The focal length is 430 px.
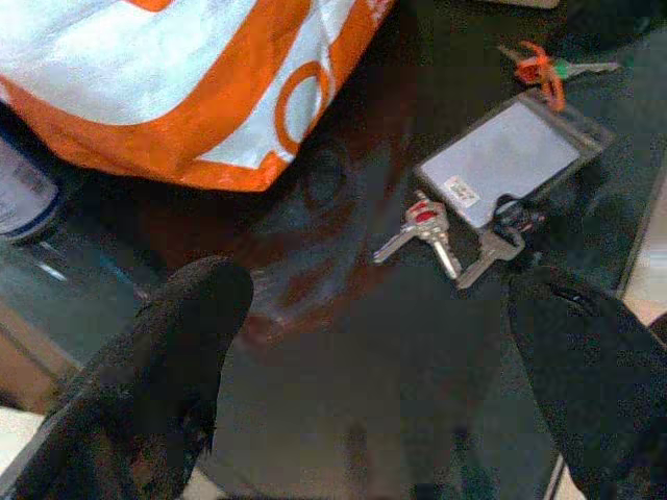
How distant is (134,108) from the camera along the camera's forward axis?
20.8 centimetres

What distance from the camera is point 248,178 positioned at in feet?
0.878

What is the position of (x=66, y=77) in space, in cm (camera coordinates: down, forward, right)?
(-7.8, 19.1, -12.2)

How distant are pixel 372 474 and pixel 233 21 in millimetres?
218

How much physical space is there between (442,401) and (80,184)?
280 millimetres

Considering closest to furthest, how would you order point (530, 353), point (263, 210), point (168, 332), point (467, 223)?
1. point (168, 332)
2. point (530, 353)
3. point (467, 223)
4. point (263, 210)

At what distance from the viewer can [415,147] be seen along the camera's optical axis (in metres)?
0.275

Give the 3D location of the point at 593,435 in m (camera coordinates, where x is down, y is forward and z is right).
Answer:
(0.031, 0.070, 0.042)

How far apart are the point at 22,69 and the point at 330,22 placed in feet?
0.519

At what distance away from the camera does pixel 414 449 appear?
19.1cm

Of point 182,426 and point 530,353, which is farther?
point 530,353

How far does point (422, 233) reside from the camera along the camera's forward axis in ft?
0.774

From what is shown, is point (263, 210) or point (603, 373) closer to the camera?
point (603, 373)

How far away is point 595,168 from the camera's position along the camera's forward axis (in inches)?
9.53

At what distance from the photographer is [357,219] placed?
0.255 metres

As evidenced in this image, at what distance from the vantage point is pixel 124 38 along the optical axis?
0.593 feet

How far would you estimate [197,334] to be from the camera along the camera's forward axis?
74 mm

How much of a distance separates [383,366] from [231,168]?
148 millimetres

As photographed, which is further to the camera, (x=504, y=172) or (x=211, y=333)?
(x=504, y=172)

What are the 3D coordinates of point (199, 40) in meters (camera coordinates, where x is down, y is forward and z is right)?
(-0.096, 0.194, -0.063)

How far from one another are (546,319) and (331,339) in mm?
147

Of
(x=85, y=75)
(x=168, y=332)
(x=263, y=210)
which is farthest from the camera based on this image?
(x=263, y=210)

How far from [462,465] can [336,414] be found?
0.060m
